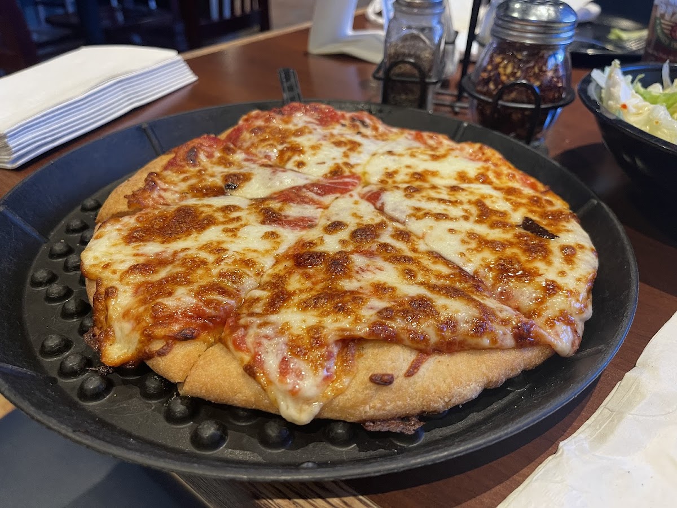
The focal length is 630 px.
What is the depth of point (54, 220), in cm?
33.5
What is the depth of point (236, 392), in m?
0.238
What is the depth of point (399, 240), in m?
0.293
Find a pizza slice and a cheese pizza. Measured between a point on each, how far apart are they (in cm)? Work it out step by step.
Pizza slice: pixel (359, 309), depth ≈ 24.8 cm
Cheese pizza: pixel (337, 270), depth ≈ 26.7 cm
Gap across the image ≈ 1.7 cm
Depth gap = 26.7 - 24.8 = 1.9 cm
Distance = √(gap across the image² + depth gap²) = √(1.7² + 1.9²) = 2.5 cm
